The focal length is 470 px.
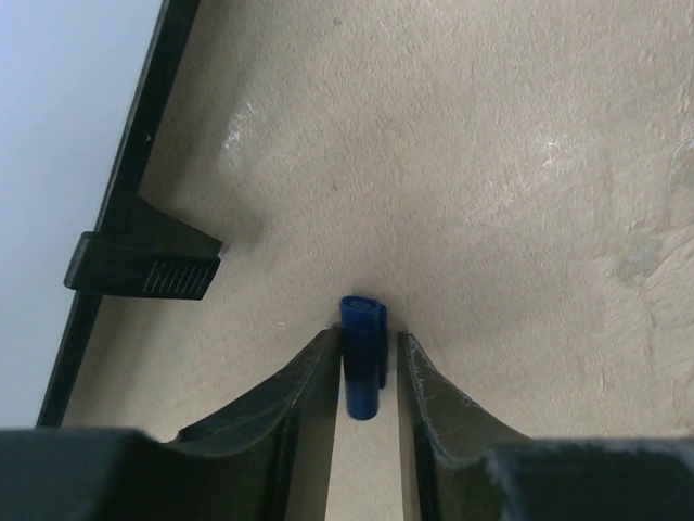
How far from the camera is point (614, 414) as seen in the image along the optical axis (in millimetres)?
156

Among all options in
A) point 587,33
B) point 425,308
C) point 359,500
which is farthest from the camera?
point 359,500

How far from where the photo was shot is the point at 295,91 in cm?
12.3

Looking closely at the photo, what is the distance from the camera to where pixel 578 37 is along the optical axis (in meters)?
0.11

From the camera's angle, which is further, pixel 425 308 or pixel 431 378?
pixel 425 308

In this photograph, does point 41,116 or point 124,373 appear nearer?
point 41,116

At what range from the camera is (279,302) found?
0.484 feet

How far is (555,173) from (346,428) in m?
0.11

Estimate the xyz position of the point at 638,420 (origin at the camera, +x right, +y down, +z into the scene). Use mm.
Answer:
(105, 58, 157)

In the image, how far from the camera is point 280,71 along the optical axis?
0.396 feet

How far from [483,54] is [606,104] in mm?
36

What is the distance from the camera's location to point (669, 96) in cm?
11.5

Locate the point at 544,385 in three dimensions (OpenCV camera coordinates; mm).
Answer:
(68, 43, 153)

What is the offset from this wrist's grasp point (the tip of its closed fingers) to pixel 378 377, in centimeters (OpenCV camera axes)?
(0.4, 1.2, 0.1)

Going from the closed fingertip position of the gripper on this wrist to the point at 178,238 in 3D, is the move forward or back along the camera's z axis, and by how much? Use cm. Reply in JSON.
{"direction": "back", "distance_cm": 2.8}

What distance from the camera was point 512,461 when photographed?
0.104 ft

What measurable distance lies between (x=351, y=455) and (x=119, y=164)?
0.12 metres

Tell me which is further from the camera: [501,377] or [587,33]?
[501,377]

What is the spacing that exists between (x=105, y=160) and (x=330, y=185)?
55 mm

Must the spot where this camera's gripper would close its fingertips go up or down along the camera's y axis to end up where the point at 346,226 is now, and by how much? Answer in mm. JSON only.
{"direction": "up", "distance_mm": 35}

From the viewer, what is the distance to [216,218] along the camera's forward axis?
0.453 ft

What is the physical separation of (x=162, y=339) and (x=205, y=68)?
8.5cm

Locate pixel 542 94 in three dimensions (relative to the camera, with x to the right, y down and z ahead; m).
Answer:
(0.051, -0.043, 0.117)

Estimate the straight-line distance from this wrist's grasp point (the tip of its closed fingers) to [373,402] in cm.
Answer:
2.0

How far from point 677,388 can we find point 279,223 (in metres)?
0.15

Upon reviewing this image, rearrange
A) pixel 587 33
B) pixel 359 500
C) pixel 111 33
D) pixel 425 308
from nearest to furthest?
pixel 111 33, pixel 587 33, pixel 425 308, pixel 359 500

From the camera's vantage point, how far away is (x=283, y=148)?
5.06 inches
